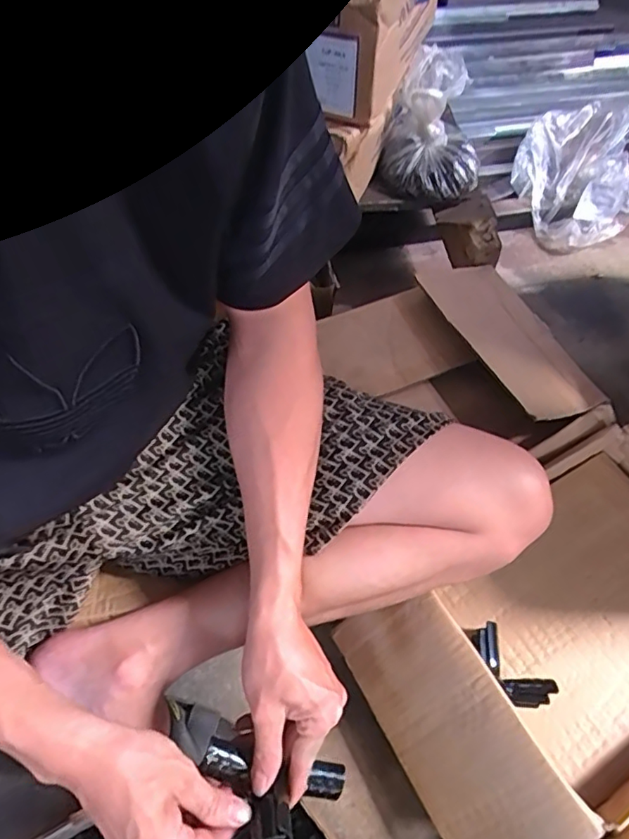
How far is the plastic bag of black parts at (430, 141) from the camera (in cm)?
77.1
